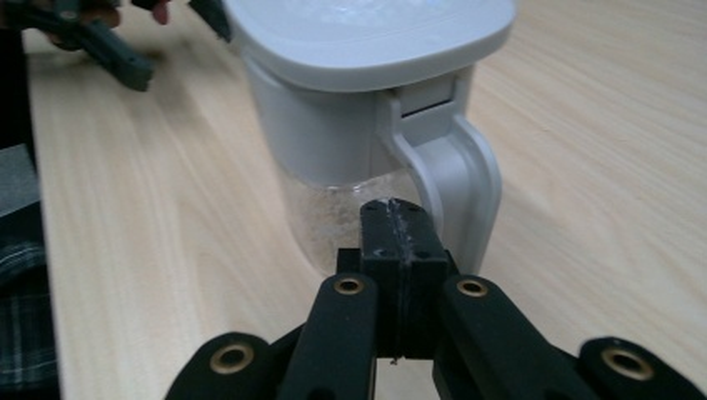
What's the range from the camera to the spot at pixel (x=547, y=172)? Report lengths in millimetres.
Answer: It's about 212 millimetres away.
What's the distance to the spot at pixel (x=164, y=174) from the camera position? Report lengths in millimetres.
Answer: 224 millimetres or so.
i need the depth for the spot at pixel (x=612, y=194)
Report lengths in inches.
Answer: That's 7.9 inches.
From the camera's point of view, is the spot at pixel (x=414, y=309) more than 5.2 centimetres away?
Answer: Yes
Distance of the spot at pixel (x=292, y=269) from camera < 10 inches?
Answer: Yes
